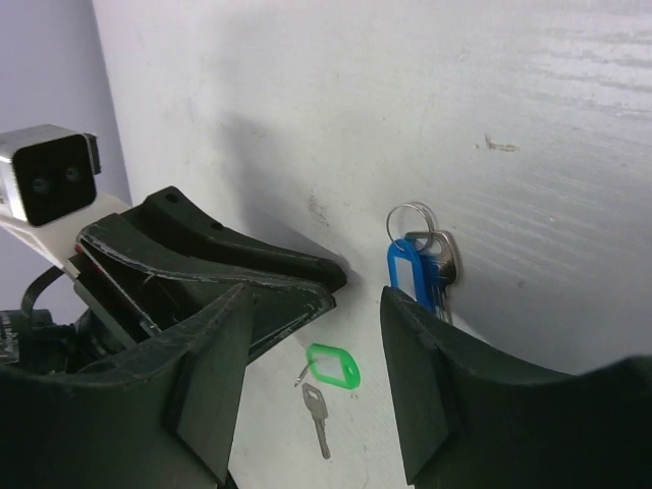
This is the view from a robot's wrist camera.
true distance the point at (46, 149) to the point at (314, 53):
141 millimetres
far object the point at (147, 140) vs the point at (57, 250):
The point at (147, 140)
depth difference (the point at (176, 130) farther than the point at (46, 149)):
155 millimetres
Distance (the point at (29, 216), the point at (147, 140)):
275 millimetres
